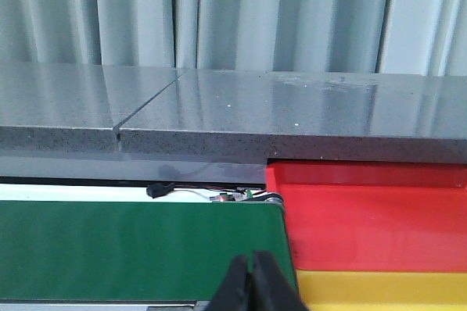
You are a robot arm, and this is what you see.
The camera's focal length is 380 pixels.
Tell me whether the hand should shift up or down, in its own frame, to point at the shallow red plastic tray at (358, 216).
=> down
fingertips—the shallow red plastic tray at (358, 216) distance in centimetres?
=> 43.2
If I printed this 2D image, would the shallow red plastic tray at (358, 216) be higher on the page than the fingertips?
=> yes
